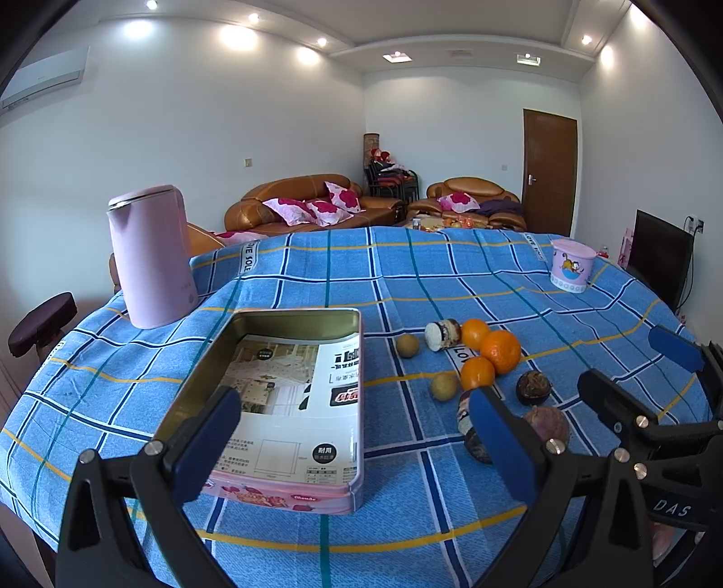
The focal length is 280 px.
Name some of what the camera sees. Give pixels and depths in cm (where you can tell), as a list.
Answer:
- tin box (357, 407)
- oranges (499, 351): 24.6 cm
- table (362, 538): 13.2 cm

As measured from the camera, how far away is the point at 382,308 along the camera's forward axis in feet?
1.264

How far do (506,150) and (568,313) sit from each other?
4180 millimetres

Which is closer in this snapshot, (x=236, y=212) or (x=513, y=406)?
(x=513, y=406)

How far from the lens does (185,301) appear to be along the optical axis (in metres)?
0.397

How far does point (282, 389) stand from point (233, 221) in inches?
95.99

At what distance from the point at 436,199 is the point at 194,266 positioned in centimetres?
364.6

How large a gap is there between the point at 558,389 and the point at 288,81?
371.0cm

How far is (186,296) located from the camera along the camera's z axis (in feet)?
1.306

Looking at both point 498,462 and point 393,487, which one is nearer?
point 498,462

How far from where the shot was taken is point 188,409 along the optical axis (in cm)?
19.7

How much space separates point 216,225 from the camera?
2299 millimetres

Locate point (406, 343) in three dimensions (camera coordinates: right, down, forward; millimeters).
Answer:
(56, 36, 291)

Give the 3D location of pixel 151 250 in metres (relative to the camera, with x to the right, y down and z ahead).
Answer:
(-0.300, -0.088, 0.324)

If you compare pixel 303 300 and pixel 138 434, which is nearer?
pixel 138 434

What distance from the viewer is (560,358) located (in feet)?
0.868

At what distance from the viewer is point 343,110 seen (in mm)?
3399

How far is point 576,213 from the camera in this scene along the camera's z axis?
3.020m
